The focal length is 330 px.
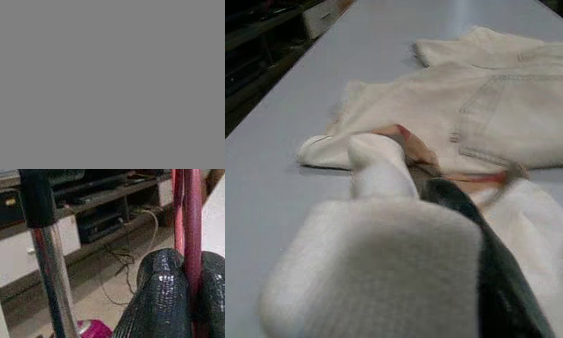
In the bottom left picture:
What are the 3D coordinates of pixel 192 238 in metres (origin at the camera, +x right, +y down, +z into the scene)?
(0.020, -0.004, 0.081)

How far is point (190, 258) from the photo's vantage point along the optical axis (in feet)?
0.261

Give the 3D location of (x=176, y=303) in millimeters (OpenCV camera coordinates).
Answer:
(13, 10, 67)

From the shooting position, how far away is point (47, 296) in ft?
0.958

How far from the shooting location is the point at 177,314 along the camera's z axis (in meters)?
0.065

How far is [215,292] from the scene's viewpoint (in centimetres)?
6.9

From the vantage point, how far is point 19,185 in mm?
237

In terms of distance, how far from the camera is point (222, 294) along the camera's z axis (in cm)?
6.8

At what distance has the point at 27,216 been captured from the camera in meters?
0.252

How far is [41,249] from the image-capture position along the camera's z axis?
0.885 ft

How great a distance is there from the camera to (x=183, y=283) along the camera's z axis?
0.244ft
